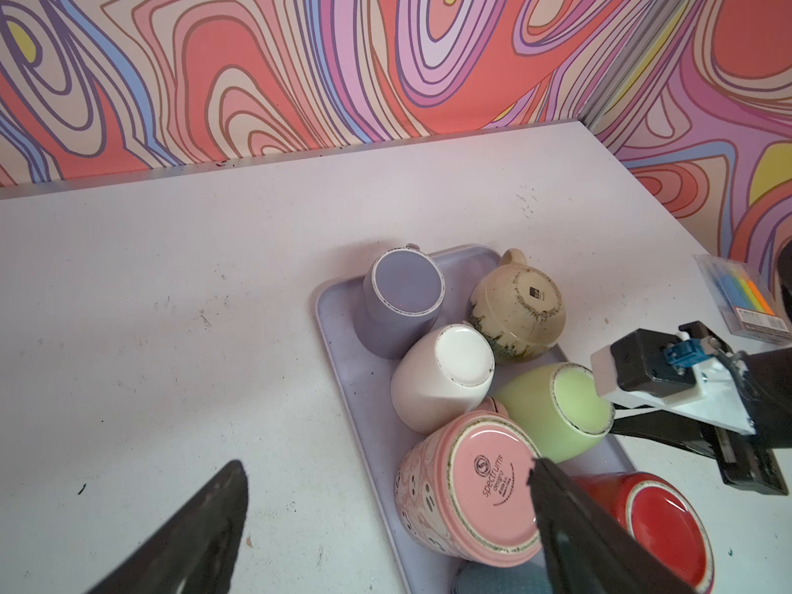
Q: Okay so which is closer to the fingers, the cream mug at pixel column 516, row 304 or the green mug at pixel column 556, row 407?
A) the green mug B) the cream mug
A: A) the green mug
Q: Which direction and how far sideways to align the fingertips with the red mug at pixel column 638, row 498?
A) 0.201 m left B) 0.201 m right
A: B) 0.201 m right
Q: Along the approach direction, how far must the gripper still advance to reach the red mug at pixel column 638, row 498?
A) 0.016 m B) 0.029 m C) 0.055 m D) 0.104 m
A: D) 0.104 m
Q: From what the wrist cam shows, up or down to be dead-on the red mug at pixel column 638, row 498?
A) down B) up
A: A) down
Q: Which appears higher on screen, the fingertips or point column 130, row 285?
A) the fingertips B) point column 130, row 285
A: B) point column 130, row 285
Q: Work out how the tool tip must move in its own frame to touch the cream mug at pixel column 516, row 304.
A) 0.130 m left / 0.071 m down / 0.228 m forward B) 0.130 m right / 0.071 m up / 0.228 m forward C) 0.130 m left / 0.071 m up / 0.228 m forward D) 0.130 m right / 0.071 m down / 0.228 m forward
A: D) 0.130 m right / 0.071 m down / 0.228 m forward
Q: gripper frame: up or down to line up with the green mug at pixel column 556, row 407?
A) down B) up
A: A) down
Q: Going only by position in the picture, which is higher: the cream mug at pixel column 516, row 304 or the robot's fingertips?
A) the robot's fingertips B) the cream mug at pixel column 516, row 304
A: B) the cream mug at pixel column 516, row 304
